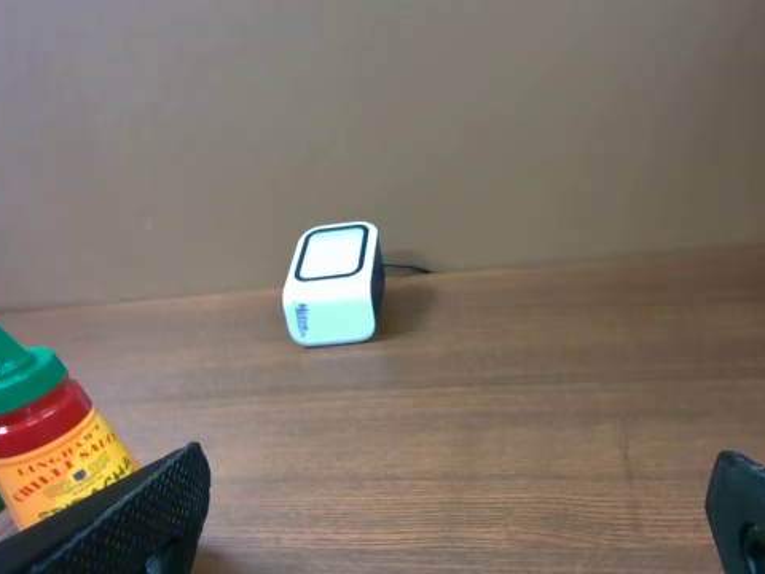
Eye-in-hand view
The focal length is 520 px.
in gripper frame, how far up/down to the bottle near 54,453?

Down 0.096 metres

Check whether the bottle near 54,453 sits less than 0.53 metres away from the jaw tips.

Yes

